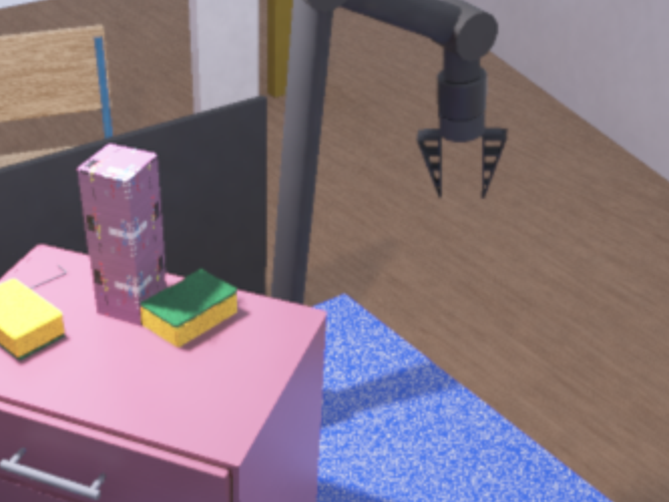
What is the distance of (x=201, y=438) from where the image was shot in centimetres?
99.7

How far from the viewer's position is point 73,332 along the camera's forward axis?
1144mm

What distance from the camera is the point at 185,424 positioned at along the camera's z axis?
1014 millimetres

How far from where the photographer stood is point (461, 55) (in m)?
1.329

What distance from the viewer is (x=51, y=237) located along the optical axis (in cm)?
178.1

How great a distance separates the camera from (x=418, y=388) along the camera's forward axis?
1.691 m

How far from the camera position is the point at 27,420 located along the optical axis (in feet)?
3.366

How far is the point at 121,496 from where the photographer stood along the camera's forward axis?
1.042 meters

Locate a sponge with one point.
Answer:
(17,318)

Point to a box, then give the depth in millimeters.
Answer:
(123, 229), 1087 millimeters
